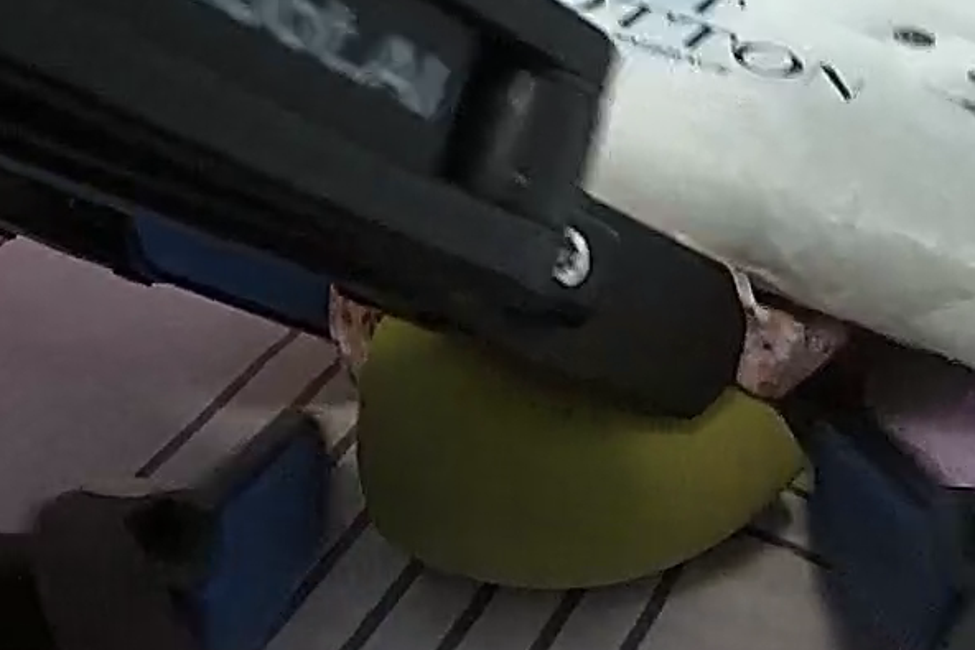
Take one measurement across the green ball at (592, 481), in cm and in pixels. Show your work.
Physical size ≈ 5.2 cm
Edges: (356, 436), (760, 513)
Apparent size = √((760 - 356)² + (513 - 436)²) = 411 px
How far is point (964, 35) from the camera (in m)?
0.173
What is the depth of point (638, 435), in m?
0.140
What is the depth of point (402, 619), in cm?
15.2
